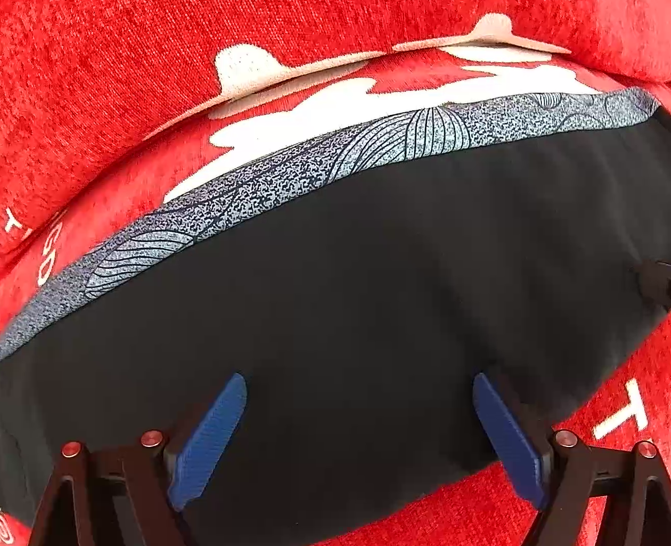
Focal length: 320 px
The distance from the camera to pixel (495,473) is 9.4 cm.
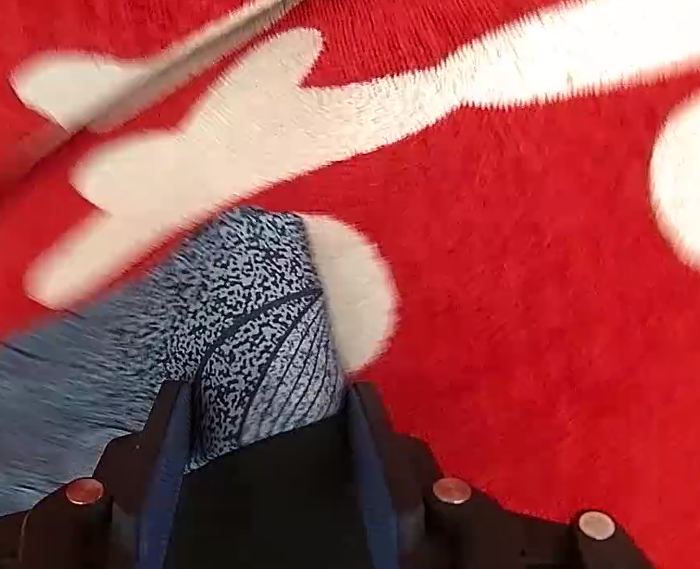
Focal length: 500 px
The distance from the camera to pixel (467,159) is 12.9 cm.
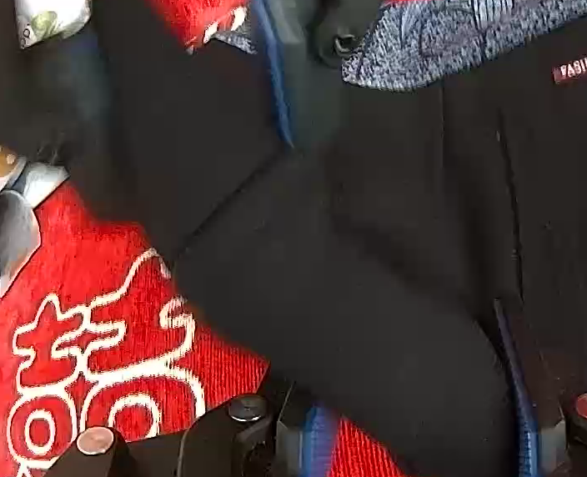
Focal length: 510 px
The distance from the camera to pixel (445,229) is 14.5 cm.
